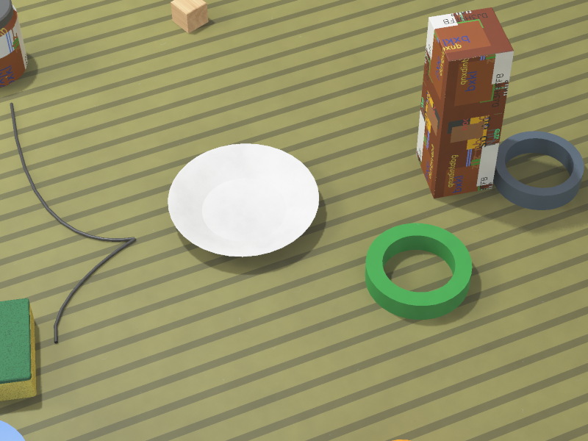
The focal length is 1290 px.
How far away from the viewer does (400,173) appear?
1.46 meters

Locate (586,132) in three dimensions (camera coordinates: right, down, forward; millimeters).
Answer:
(340, -102, 1496)

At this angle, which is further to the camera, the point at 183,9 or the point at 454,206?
the point at 183,9

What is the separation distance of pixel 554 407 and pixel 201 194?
0.45 m

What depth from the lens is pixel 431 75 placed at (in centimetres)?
134.7

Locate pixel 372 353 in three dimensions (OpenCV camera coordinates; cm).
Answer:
(7.9, 13.4, 129.7)

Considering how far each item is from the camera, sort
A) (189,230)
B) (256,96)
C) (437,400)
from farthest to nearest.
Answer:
(256,96) → (189,230) → (437,400)

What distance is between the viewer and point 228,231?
1.40 m

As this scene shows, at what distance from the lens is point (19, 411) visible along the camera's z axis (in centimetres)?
125.6

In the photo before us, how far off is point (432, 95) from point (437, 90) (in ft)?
0.08

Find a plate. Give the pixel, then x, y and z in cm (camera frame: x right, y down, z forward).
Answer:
(243, 200), at (-5.6, -2.2, 142.7)

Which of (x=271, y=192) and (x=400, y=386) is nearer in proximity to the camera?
(x=400, y=386)

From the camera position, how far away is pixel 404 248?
1.38 m

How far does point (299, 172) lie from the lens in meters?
1.43

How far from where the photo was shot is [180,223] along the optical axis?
138.4 centimetres

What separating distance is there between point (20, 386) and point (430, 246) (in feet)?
1.48

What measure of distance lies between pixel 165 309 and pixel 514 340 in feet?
1.18

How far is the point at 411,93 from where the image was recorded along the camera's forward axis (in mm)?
1541
